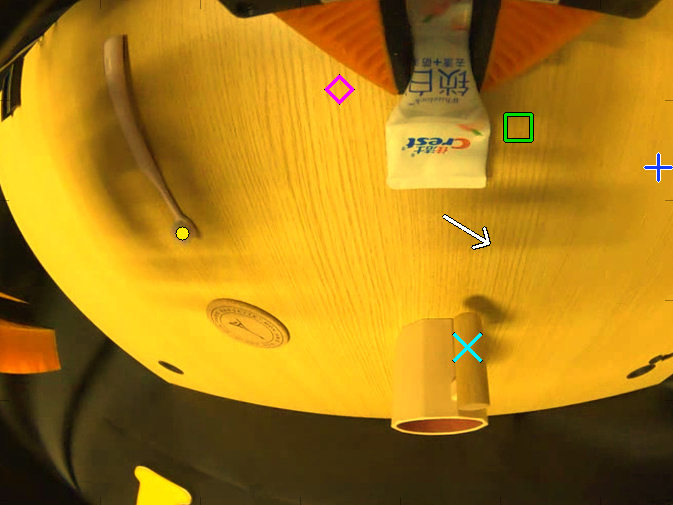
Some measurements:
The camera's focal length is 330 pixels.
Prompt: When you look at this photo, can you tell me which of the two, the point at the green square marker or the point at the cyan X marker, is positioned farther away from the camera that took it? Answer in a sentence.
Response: When the point at the green square marker and the point at the cyan X marker are compared by camera distance, the farther is the point at the cyan X marker.

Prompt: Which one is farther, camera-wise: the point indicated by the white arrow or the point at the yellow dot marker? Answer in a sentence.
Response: Of the two, the point indicated by the white arrow and the point at the yellow dot marker, the farther is the point at the yellow dot marker.

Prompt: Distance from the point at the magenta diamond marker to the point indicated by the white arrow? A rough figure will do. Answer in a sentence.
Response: A straight line from the point indicated by the white arrow to the point at the magenta diamond marker would be 5 inches long.

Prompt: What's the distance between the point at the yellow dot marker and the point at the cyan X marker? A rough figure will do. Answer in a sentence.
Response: The distance separating the point at the yellow dot marker and the point at the cyan X marker is roughly 9 inches.

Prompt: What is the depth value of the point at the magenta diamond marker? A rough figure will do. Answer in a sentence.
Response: Measured from the camera, the point at the magenta diamond marker is 6 inches away.

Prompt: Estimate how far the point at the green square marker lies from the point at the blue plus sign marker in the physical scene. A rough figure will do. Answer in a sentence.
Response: The 3D distance between the point at the blue plus sign marker and the point at the green square marker comes to 4 inches.

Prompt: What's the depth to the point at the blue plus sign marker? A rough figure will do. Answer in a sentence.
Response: The point at the blue plus sign marker sits 5 inches from the camera.

